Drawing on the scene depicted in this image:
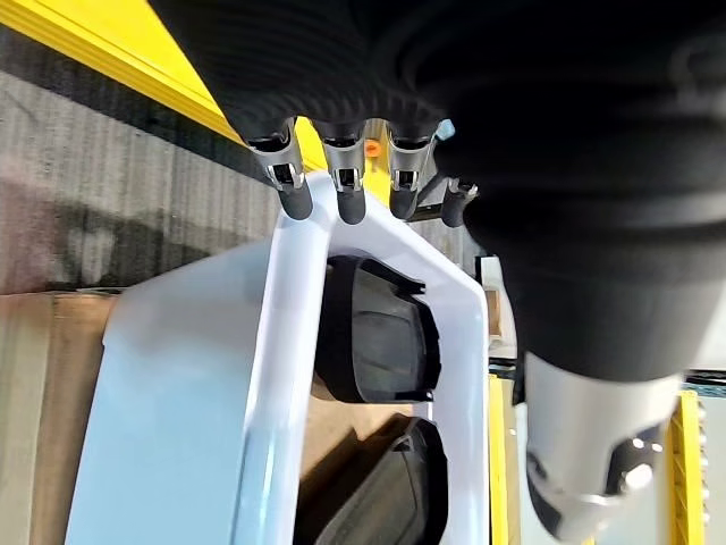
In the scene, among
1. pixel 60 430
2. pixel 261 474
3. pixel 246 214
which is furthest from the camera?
pixel 246 214

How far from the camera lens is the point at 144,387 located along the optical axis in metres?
0.254

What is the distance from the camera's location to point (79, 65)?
0.460 meters

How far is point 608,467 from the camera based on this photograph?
74 millimetres

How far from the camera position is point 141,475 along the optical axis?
0.234 metres

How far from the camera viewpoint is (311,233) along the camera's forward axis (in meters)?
0.178

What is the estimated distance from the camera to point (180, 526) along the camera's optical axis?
0.195 meters

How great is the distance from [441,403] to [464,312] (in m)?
0.134

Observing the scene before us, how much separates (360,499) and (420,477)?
13.5 centimetres

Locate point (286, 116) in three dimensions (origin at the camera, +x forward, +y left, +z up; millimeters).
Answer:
(88, 21, 44)

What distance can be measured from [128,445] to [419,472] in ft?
0.978

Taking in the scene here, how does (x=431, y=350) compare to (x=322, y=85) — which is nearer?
(x=322, y=85)

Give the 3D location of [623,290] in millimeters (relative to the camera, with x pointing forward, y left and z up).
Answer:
(55, -39, 0)

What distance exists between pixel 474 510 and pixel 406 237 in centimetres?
38.6

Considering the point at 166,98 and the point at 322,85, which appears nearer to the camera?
the point at 322,85

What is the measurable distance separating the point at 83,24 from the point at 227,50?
0.417m

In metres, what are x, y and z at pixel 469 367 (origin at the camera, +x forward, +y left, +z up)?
(0.492, -0.136, -0.103)

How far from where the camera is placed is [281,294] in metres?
0.168

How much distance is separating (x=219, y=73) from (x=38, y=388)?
35.9cm

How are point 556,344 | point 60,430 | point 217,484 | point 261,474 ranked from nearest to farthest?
point 556,344, point 261,474, point 217,484, point 60,430

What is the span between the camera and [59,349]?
0.303 metres

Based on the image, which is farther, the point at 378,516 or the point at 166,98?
the point at 166,98

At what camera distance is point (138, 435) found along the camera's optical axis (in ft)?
0.805
